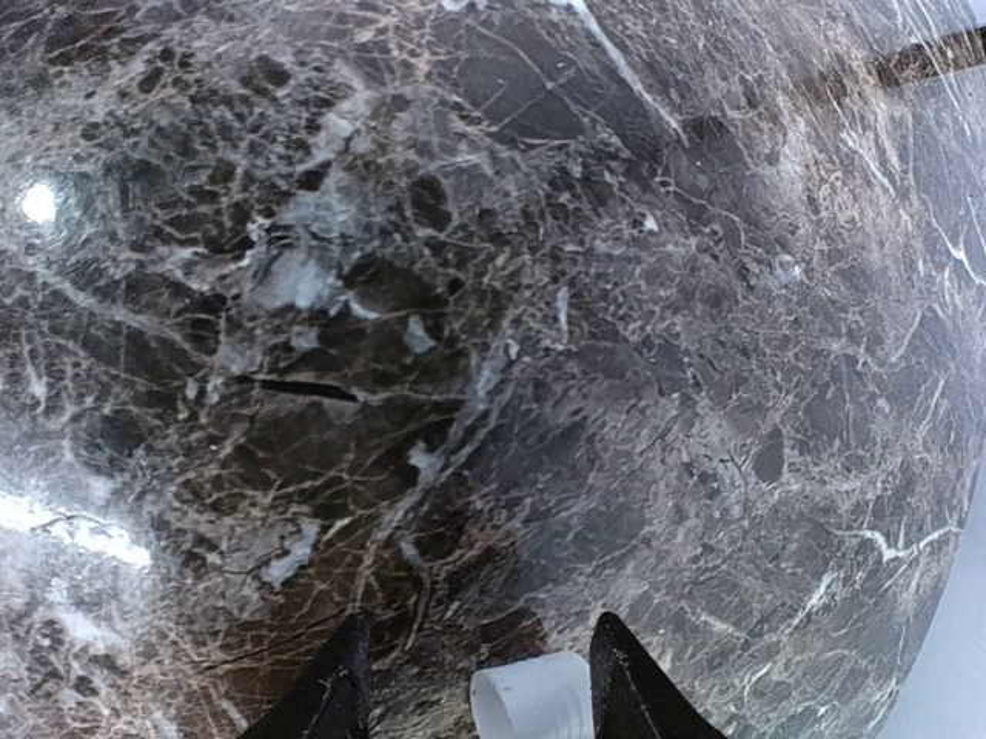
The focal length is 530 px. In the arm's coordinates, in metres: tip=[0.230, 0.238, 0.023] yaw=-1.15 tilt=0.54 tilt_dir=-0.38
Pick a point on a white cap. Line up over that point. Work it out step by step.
White cap: at (532, 699)
Spot straight below the gripper: (459, 613)
Gap right in the image: about 0.012 m
Gap up in the image: about -0.018 m
Image right, in the arm's axes = (cos(yaw), sin(yaw)) = (cos(-1.15), sin(-1.15)) = (0.408, -0.913)
Image up, in the arm's axes = (-sin(yaw), cos(yaw)) = (0.913, 0.408)
Move = gap right * image right + gap up * image up = 0.012 * (0.408, -0.913) + (-0.018) * (0.913, 0.408) = (-0.012, -0.018) m
Target = tip + move = (0.230, 0.238) + (-0.012, -0.018) = (0.218, 0.220) m
Length of the move = sqrt((-0.012)^2 + (-0.018)^2) = 0.022 m
Lined up to begin with (within 0.02 m)? 0.022 >= 0.02, so no
